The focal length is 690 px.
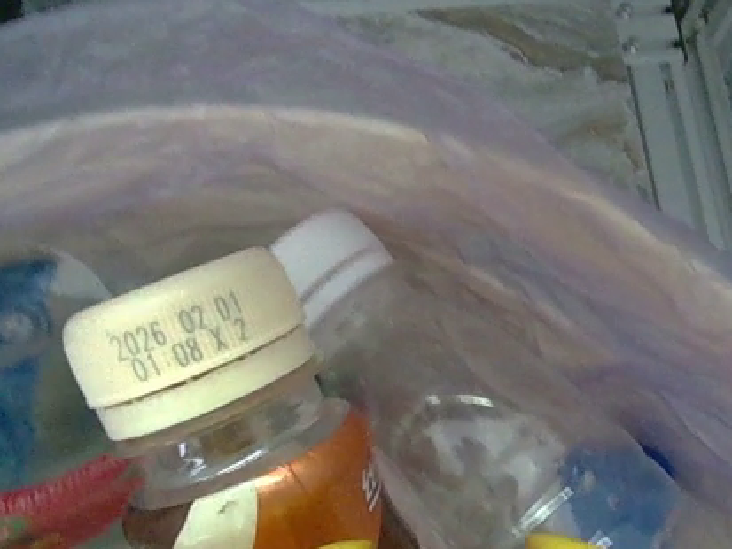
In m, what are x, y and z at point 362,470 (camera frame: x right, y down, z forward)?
(0.000, 0.029, 0.102)

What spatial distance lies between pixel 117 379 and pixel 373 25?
44.2 cm

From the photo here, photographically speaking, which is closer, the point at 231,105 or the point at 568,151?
the point at 231,105

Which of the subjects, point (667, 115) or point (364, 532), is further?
point (667, 115)

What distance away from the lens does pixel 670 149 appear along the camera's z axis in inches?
18.00

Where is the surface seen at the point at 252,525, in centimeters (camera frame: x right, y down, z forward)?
(-1.5, 3.4, 9.4)

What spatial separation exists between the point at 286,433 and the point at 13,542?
2.79 inches

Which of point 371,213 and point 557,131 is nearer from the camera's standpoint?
point 371,213

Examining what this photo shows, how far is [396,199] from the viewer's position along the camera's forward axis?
0.138 m

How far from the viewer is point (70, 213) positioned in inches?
5.57

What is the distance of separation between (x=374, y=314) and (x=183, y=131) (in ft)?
0.179

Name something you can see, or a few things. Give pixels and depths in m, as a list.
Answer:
- cream-capped bottle (254, 489): 0.095 m

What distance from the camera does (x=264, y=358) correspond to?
9.8 cm

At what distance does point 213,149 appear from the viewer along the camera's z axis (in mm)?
134

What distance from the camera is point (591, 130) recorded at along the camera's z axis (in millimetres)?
457

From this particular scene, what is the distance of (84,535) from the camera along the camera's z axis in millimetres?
144

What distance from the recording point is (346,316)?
150mm

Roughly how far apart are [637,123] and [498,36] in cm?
11.4
